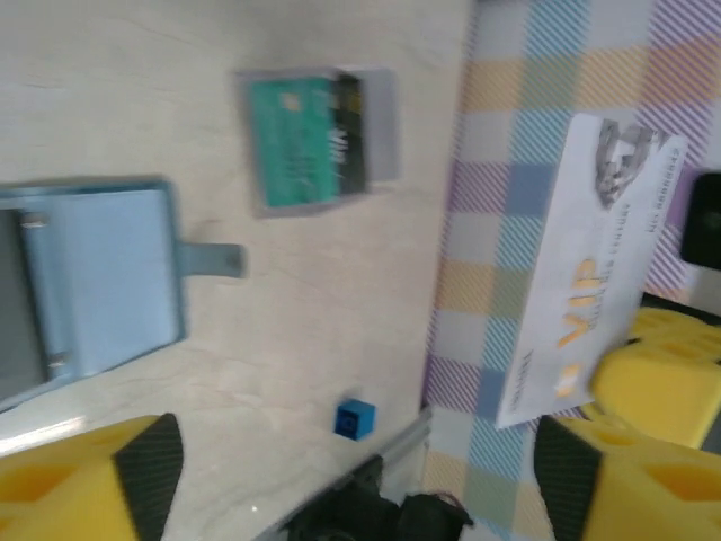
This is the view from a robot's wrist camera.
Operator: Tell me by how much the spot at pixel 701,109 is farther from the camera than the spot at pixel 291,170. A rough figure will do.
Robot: 0.29 metres.
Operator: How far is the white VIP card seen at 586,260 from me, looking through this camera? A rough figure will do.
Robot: 0.12 metres.
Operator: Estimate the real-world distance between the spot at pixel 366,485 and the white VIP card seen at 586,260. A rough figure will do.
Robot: 0.54 metres.
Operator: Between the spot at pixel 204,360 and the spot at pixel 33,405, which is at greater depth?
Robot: The spot at pixel 204,360.
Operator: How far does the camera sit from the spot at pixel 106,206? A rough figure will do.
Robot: 0.23 metres.
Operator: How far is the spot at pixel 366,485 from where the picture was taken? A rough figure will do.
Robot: 0.58 metres.
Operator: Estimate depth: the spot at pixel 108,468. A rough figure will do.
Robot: 0.07 metres.
